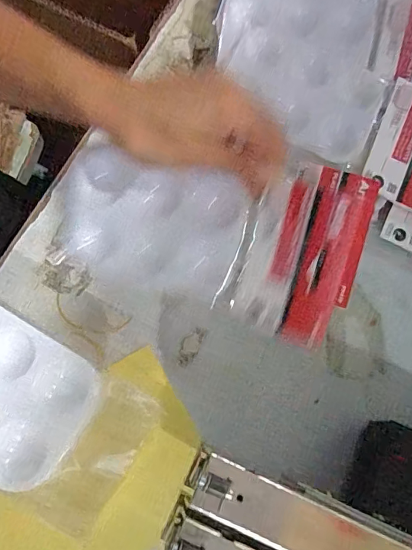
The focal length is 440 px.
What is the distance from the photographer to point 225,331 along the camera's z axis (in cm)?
33.1

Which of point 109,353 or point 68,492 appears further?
point 109,353

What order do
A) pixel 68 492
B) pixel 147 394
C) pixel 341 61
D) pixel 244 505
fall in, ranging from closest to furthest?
pixel 244 505
pixel 68 492
pixel 147 394
pixel 341 61

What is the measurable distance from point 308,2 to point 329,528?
0.378 meters

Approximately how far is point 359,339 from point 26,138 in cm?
45.7

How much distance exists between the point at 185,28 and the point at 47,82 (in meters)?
0.197

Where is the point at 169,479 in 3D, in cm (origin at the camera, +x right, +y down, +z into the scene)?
(-2.5, 14.0, 30.2)

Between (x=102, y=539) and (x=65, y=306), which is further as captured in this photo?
(x=65, y=306)

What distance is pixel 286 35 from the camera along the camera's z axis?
35.7 cm

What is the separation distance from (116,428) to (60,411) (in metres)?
0.052

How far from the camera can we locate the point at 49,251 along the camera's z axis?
344 mm

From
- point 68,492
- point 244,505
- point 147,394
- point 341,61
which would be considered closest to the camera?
point 244,505

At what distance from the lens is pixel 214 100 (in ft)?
0.840

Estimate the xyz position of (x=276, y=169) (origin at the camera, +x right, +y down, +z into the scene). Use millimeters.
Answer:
(44, -66, 276)

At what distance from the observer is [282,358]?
13.05 inches

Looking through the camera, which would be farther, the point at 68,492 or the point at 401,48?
the point at 401,48

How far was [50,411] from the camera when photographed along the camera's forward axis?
273 mm

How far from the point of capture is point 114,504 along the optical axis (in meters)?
0.296

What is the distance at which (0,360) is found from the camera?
280mm

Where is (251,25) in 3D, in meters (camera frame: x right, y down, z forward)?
(0.037, -0.206, 0.364)

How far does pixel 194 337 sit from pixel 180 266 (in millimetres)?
54

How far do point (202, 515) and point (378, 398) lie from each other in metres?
0.183

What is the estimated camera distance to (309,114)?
35.0cm
